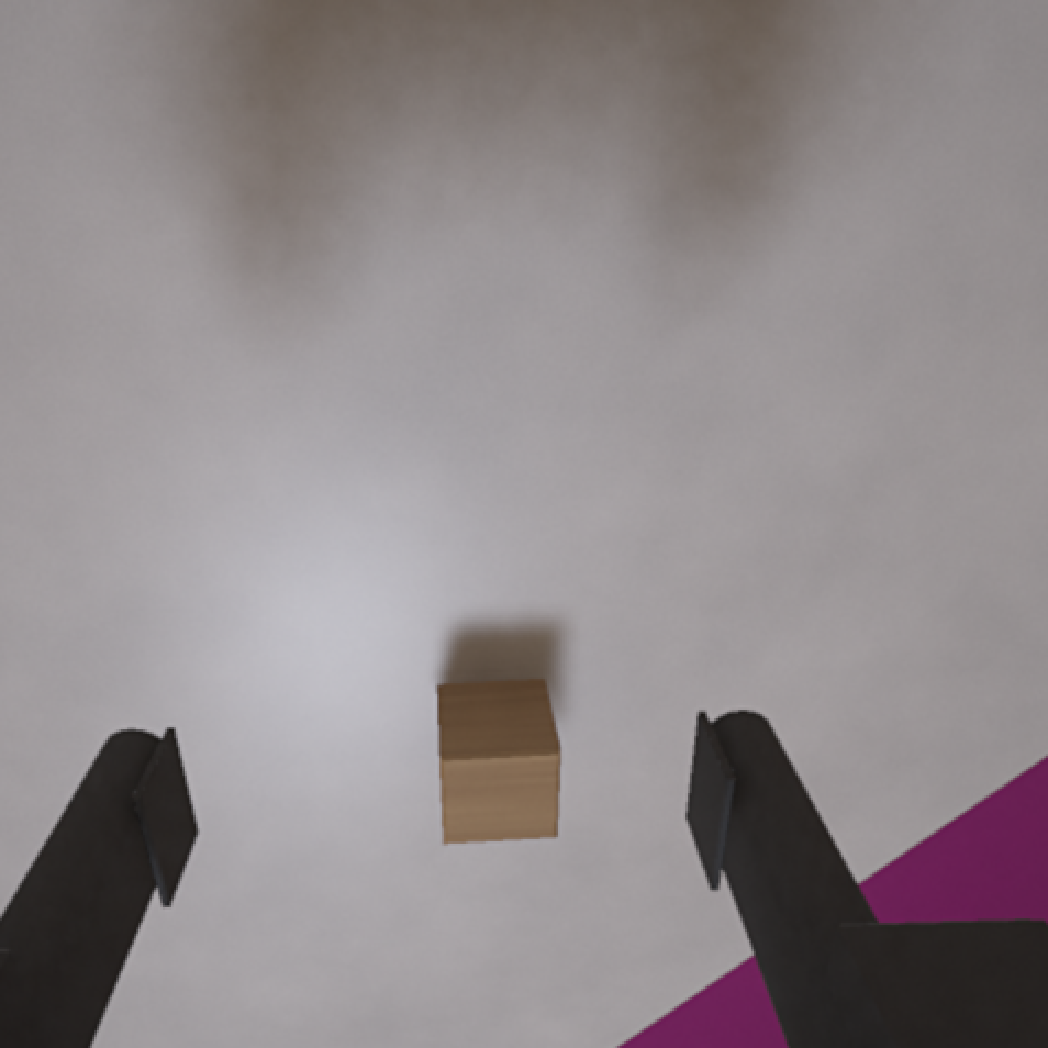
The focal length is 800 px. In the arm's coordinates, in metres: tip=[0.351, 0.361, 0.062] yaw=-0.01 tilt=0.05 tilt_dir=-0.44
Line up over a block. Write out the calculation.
Block: pixel (497, 761)
Where the gripper would land: (430, 513)
Offset right in the image ≈ 0.014 m
Offset up in the image ≈ -0.056 m
Image right, in the arm's axes = (cos(yaw), sin(yaw)) = (cos(-0.01), sin(-0.01)) = (1.000, -0.010)
Image up, in the arm's axes = (-sin(yaw), cos(yaw)) = (0.010, 1.000)
Move = offset right × image right + offset up × image up = 0.014 × (1.000, -0.010) + (-0.056) × (0.010, 1.000) = (0.013, -0.056) m
Goal = tip + move = (0.351, 0.361) + (0.013, -0.056) = (0.364, 0.305) m
Length of the move = √(0.013² + (-0.056)²) = 0.057 m
Lined up before the move (within 0.02 m)? 0.057 ≥ 0.02, so no
